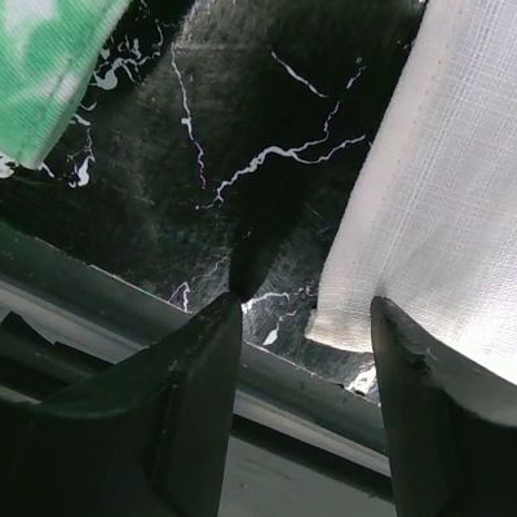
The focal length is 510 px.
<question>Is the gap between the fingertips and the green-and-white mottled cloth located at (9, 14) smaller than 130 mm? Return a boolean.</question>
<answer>True</answer>
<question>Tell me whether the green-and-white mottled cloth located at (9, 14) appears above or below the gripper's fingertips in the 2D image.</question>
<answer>Above</answer>
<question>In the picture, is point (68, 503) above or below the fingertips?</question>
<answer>Below</answer>
